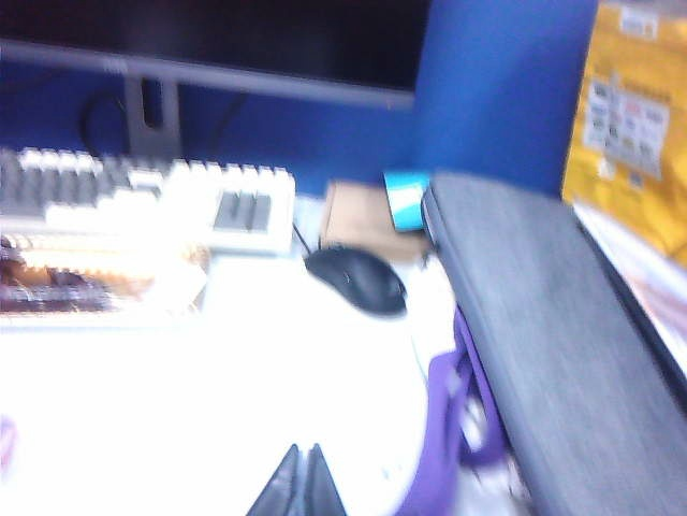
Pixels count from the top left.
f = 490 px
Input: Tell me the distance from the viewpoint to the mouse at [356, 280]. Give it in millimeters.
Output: 472 millimeters
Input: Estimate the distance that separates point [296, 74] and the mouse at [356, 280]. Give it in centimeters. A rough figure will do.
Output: 22 centimeters
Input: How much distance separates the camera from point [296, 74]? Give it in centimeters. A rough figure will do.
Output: 50 centimeters
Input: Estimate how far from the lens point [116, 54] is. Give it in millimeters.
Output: 483 millimeters
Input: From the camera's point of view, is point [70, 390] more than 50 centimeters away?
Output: no
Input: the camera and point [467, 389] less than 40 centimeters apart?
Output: yes
